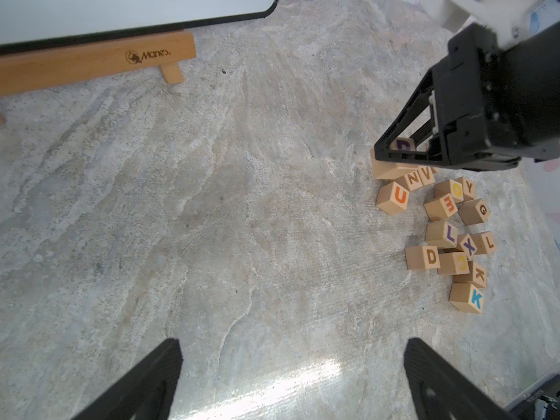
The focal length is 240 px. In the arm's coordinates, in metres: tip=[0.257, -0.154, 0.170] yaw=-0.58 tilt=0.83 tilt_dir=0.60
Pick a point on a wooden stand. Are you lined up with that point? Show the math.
Wooden stand: pixel (15, 73)
Where the gripper would land, going straight down: (232, 311)
Error right in the image: about -0.169 m
Error up in the image: about 0.158 m
Image right, in the arm's axes = (cos(yaw), sin(yaw)) = (cos(-0.58), sin(-0.58)) = (0.836, -0.548)
Image up, in the arm's axes = (-sin(yaw), cos(yaw)) = (0.548, 0.836)
Move = error right * image right + error up * image up = -0.169 * (0.836, -0.548) + 0.158 * (0.548, 0.836) = (-0.055, 0.225) m
New position = tip + move = (0.257, -0.154) + (-0.055, 0.225) = (0.202, 0.071) m
Length of the move = sqrt((-0.055)^2 + 0.225^2) = 0.232 m
Lined up (within 0.02 m)? 0.232 >= 0.02, so no
